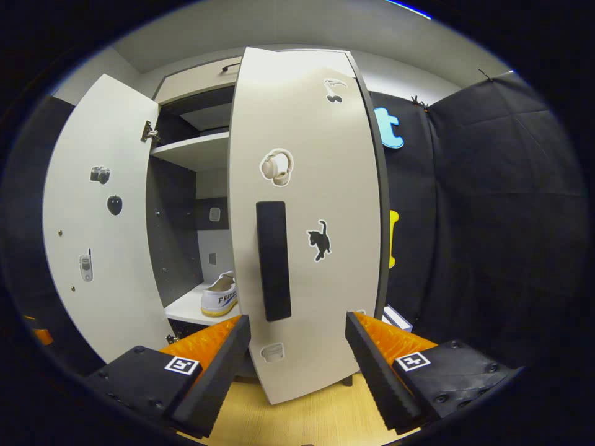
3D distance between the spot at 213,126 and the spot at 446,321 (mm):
1415
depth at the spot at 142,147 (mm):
302
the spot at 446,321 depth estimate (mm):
655
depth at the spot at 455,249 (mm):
718
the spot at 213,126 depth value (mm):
569
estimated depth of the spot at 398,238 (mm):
833
